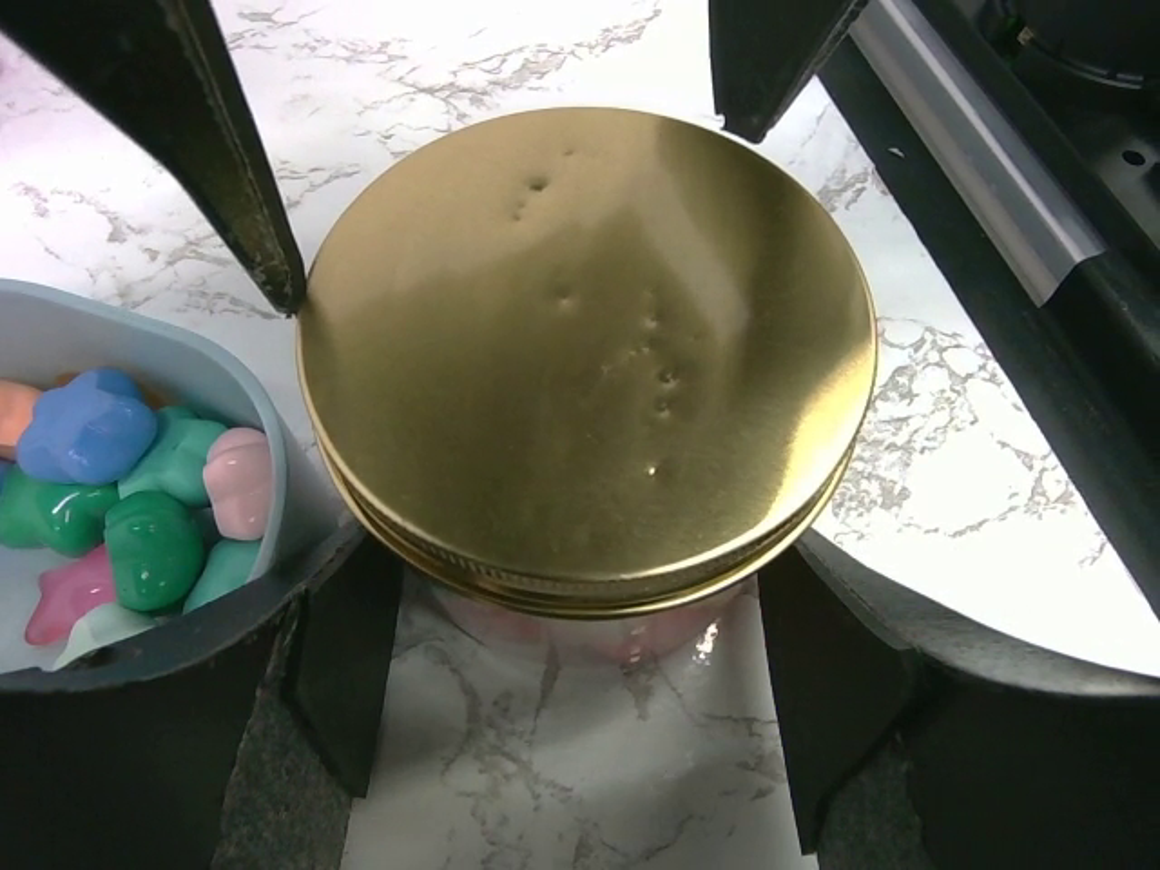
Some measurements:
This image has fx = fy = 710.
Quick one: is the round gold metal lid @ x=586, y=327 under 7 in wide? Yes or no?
yes
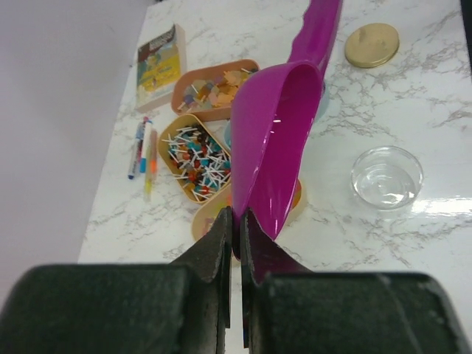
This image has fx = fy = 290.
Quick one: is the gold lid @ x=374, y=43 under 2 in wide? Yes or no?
no
